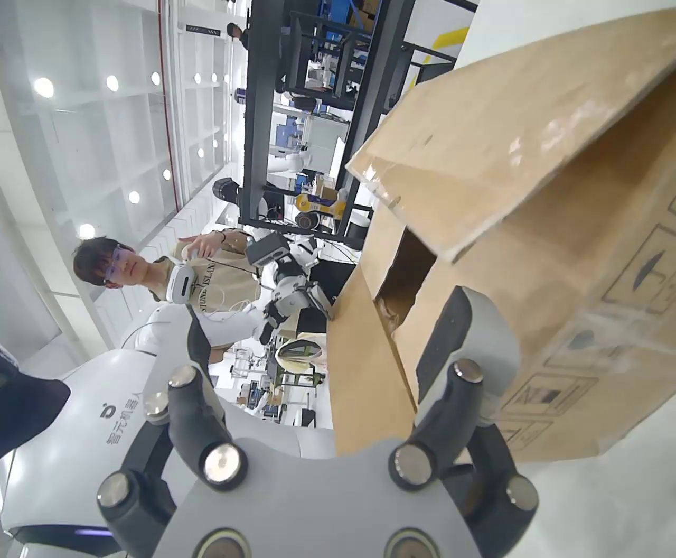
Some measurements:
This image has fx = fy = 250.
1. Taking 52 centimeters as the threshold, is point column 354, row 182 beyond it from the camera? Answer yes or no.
yes
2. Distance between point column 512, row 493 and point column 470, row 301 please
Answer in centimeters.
The distance is about 5.3 centimeters.
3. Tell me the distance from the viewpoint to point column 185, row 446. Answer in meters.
Around 0.061 meters.
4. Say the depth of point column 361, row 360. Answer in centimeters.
That's 27.9 centimeters.
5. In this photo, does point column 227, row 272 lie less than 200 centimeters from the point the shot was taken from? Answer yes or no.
yes
